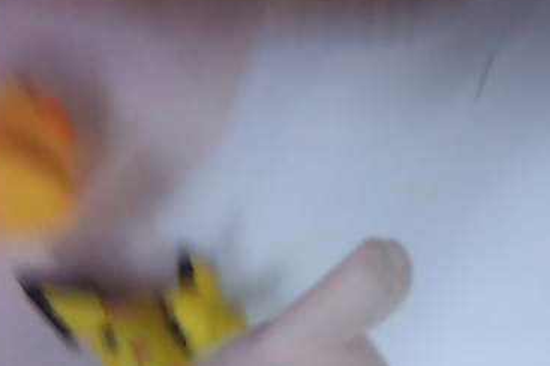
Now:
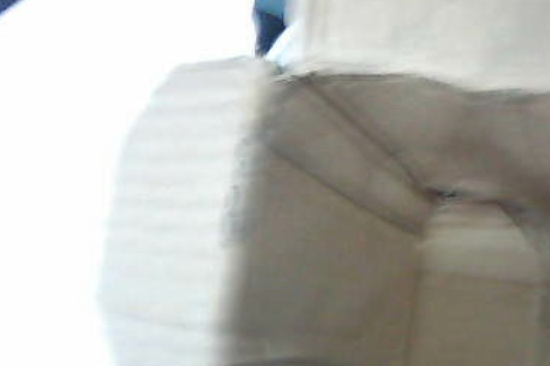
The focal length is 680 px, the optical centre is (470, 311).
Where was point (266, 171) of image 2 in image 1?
out of view
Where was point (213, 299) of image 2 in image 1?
out of view
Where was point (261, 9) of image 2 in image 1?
out of view
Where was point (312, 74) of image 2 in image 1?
out of view
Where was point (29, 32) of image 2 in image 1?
out of view
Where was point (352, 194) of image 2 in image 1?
out of view
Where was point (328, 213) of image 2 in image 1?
out of view
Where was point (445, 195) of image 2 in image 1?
out of view
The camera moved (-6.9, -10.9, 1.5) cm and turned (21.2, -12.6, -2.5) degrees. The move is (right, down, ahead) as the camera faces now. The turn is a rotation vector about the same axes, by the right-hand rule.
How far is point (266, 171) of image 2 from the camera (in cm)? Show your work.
Same point in image 1: out of view, so can't triangulate
Depth: about 18.0 cm
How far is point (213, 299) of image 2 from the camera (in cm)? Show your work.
Same point in image 1: out of view, so can't triangulate
Depth: about 17.4 cm
